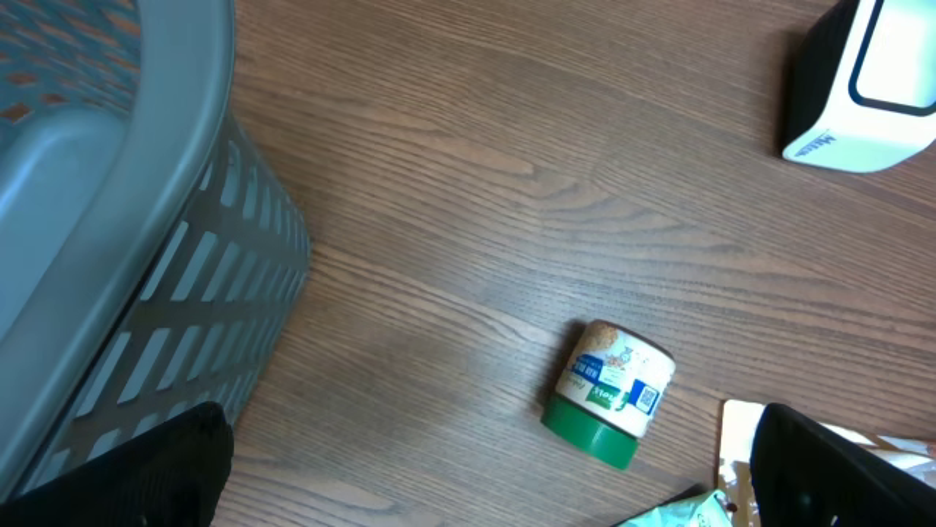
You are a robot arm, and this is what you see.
Input: How far should the hand move laterally to line up with the jar?
1: right: 8.7cm
2: left: 8.7cm
Output: 1
Input: How far must I translate sideways so my jaws align with the grey slatted plastic basket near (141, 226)?
1: right: 6.6cm
2: left: 6.6cm
Output: 2
Input: What's the camera depth reading for the jar?
1: 6.4cm
2: 14.0cm
3: 30.6cm
Output: 3
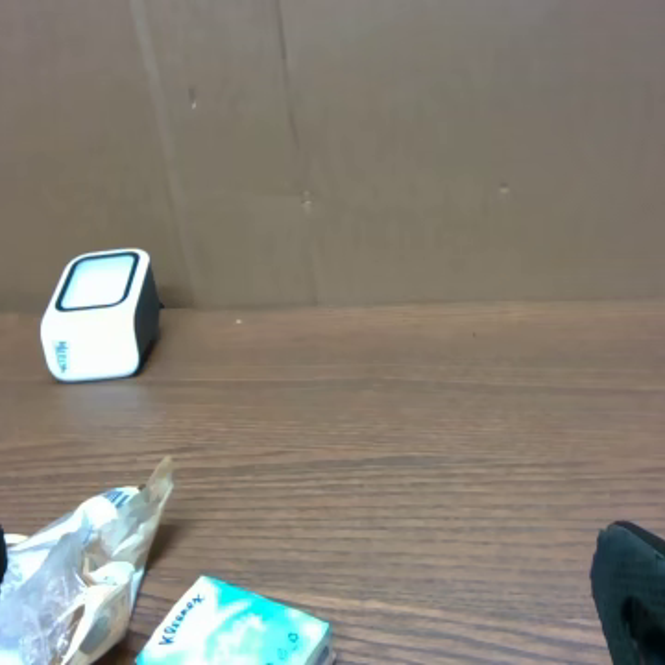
Input: How far should the hand move laterally to line up with the green packet near (226, 627)?
1: right: 3.7cm
2: left: 3.7cm
Output: 2
Input: What's the camera depth reading for the green packet near (226, 627)?
1: 39.5cm
2: 26.5cm
Output: 2
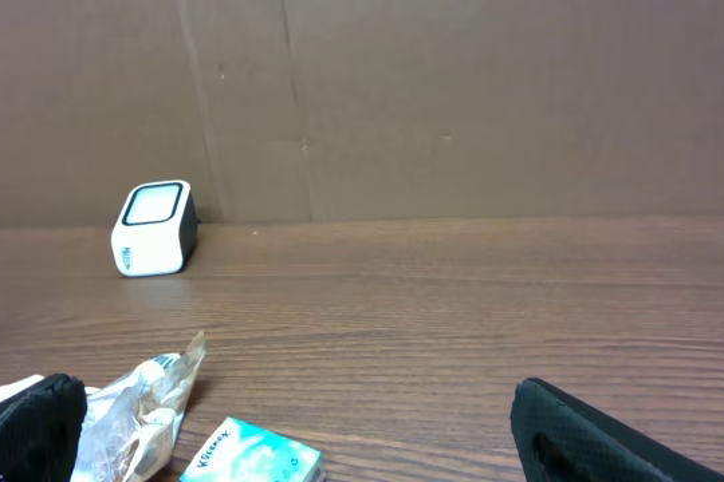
Input: How far should the hand move laterally to line up with the green packet near (246, 454)?
1: left: 3.7cm
2: right: 3.7cm
Output: 1
Input: What's the camera depth reading for the green packet near (246, 454)?
1: 39.7cm
2: 59.4cm
3: 26.5cm
Output: 3
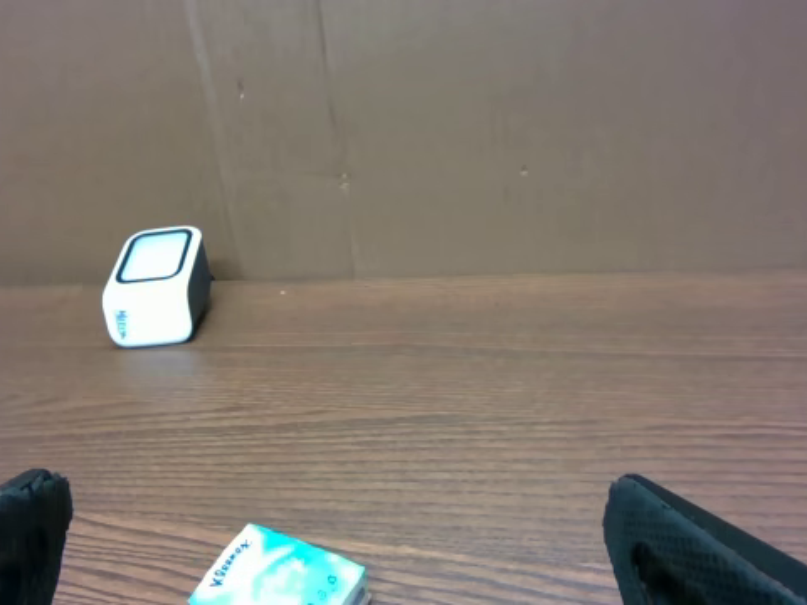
Input: How far should the hand move laterally to line up with the pale green packet?
1: left: 3.7cm
2: right: 3.7cm
Output: 1
Input: What's the camera depth reading for the pale green packet?
1: 45.7cm
2: 78.7cm
3: 135.6cm
4: 26.5cm
Output: 4
